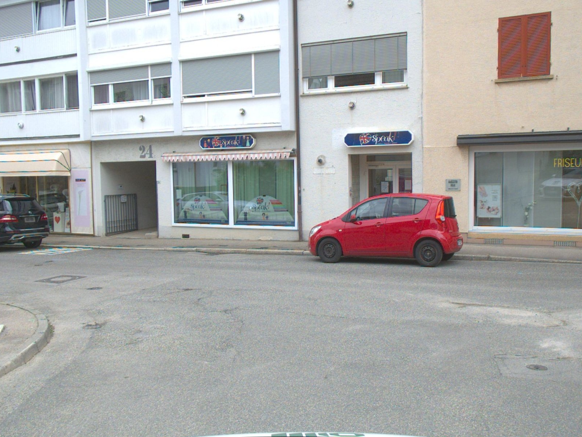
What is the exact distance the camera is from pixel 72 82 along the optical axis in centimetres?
2171

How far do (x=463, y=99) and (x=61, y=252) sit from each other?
12853mm

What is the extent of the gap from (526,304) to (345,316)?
8.80ft

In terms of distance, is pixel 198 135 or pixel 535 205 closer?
pixel 535 205

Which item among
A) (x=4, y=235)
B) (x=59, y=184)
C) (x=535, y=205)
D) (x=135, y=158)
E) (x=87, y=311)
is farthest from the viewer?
(x=59, y=184)

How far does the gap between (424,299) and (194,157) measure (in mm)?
11961

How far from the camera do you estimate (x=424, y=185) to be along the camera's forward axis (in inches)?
652

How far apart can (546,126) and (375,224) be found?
5.43 meters

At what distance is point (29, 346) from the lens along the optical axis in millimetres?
6751

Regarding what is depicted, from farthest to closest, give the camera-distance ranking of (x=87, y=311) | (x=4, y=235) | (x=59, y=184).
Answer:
(x=59, y=184)
(x=4, y=235)
(x=87, y=311)

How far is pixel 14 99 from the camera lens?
76.7 ft

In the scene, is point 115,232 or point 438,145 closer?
point 438,145

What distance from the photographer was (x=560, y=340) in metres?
6.83

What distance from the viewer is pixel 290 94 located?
1760cm

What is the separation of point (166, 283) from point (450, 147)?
342 inches

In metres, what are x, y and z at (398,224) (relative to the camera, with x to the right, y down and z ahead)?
(2.41, 0.14, 13.26)

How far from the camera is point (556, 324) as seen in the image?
7550 mm

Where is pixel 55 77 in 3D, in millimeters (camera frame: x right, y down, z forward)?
(-8838, -5016, 21928)

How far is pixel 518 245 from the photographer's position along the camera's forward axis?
1552cm

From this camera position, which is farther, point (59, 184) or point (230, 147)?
point (59, 184)

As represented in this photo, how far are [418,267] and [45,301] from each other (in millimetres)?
7654

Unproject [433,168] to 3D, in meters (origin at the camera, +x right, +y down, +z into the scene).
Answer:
(3.96, -1.33, 16.41)

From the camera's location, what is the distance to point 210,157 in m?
19.2
